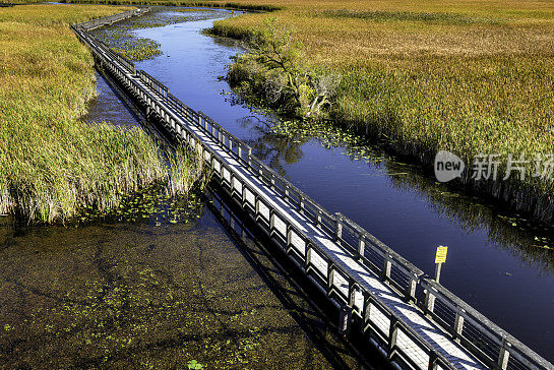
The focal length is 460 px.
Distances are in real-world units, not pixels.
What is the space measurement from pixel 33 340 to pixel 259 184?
27.4ft

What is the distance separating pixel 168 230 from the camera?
13602mm

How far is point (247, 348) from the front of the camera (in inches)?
349

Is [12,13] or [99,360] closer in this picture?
[99,360]

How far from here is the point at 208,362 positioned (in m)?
8.46

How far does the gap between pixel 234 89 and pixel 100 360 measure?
27.8 meters

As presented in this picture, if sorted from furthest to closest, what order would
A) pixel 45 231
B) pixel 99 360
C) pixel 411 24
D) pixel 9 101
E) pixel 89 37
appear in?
pixel 411 24 > pixel 89 37 > pixel 9 101 > pixel 45 231 > pixel 99 360

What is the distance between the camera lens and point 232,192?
51.4ft

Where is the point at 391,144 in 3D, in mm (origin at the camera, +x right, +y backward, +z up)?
(5351, -21647, 1901)

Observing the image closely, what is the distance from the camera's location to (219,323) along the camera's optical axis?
952cm

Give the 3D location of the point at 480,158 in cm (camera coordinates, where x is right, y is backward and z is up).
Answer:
(749, -1727, 101)

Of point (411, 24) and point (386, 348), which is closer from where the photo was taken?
point (386, 348)

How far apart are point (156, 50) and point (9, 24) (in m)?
22.7

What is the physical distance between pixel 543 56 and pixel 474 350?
35372 millimetres

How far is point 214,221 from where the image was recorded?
14320 mm

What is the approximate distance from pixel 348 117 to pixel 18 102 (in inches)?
646

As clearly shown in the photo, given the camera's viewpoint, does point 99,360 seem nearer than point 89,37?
Yes

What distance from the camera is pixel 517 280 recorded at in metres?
12.0

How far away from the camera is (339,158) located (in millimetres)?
20565

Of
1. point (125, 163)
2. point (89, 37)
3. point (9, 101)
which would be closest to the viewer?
point (125, 163)

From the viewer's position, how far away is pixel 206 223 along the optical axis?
1415 centimetres

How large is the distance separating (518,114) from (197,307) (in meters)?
17.1

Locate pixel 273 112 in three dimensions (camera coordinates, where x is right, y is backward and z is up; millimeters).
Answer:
(-224, -28220, 4532)
